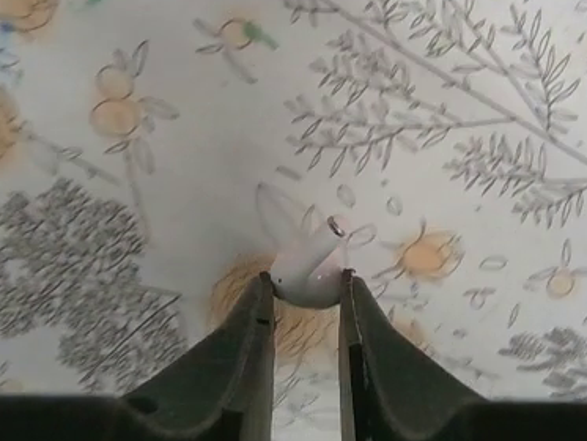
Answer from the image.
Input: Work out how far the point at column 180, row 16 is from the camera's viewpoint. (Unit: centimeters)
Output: 16.7 centimeters
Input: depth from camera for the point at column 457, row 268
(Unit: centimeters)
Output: 20.0 centimeters
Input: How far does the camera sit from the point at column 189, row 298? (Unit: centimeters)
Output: 20.0 centimeters
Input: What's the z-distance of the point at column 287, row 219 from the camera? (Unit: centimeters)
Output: 19.1 centimeters
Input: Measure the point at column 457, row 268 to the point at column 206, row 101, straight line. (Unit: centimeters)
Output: 9.5 centimeters
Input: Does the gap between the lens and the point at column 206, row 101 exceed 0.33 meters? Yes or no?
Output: No
